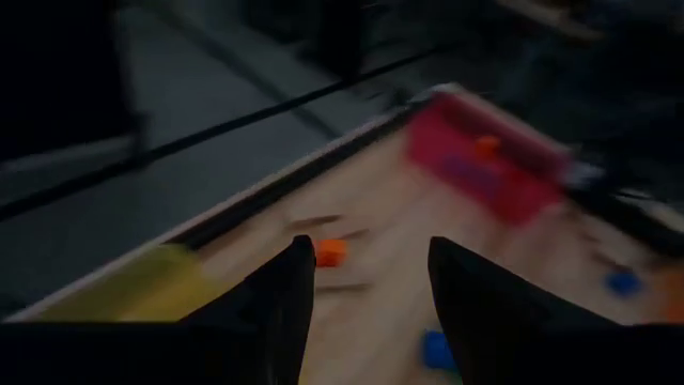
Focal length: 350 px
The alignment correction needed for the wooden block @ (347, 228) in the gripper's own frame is 0.7 cm left and 13.7 cm down.
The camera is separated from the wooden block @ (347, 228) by 44.9 cm.
